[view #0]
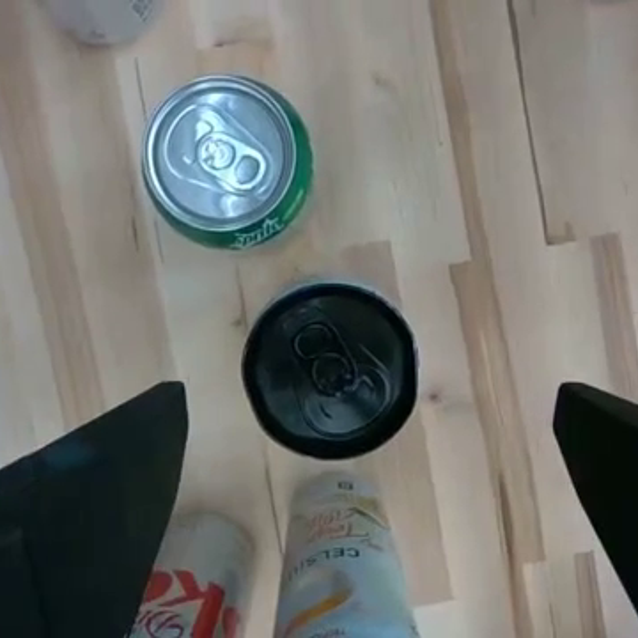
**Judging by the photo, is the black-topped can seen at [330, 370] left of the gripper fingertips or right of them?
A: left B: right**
A

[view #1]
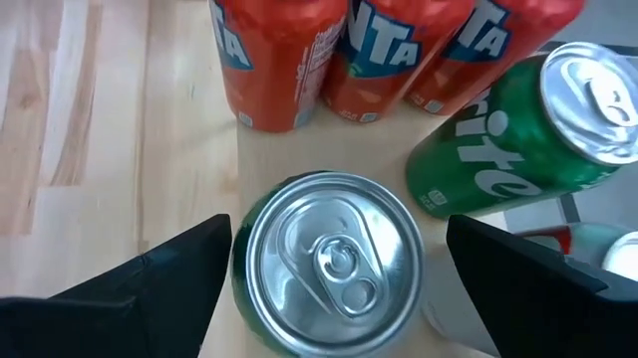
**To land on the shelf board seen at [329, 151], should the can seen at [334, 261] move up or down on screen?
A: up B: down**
A

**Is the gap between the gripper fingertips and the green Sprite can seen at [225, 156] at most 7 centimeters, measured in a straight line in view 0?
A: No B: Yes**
A

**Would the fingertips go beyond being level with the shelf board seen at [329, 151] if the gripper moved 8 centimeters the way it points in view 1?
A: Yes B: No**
B

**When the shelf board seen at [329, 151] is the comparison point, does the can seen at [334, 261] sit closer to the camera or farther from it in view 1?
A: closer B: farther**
A

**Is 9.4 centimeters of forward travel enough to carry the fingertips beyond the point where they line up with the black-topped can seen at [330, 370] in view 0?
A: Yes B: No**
A

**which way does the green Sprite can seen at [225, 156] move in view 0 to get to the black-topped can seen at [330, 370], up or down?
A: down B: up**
A

